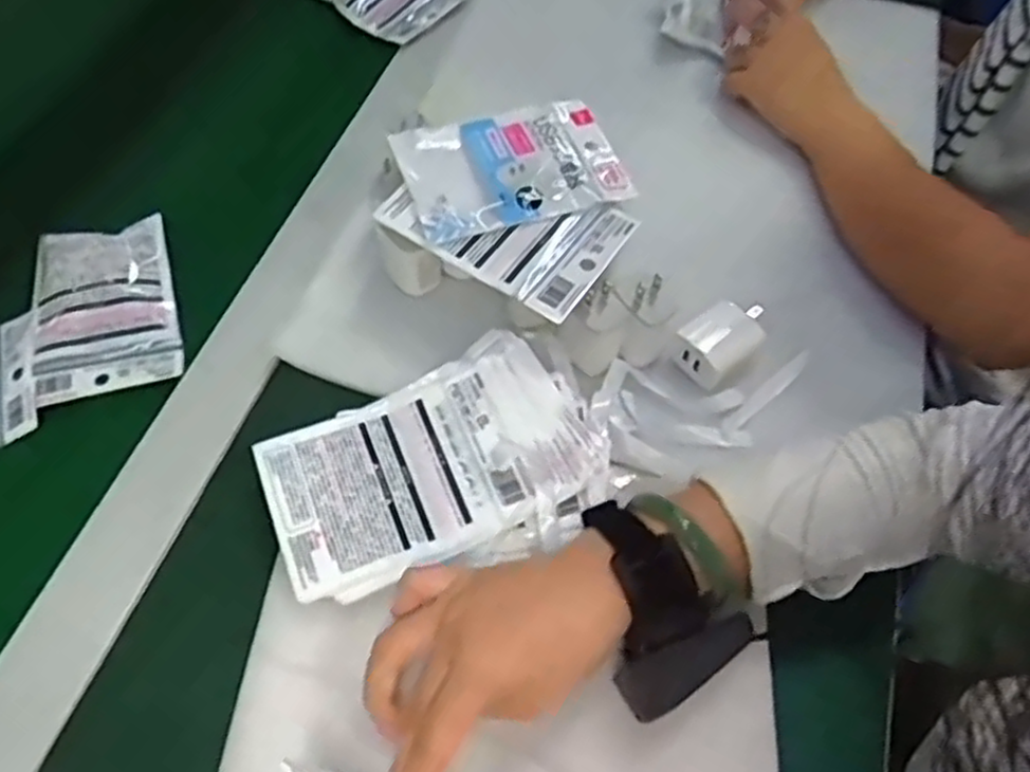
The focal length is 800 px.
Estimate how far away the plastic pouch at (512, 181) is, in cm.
52.6
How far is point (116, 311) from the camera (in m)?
0.524
